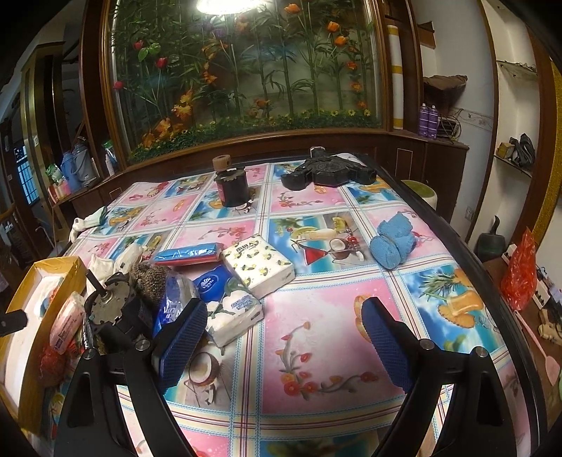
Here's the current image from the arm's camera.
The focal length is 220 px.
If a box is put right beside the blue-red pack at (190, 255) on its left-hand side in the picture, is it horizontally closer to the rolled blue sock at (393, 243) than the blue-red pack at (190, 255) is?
no
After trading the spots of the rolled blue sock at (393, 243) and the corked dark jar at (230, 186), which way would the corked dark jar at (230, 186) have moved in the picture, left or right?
right
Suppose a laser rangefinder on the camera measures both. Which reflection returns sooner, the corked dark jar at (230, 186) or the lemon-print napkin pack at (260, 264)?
the lemon-print napkin pack
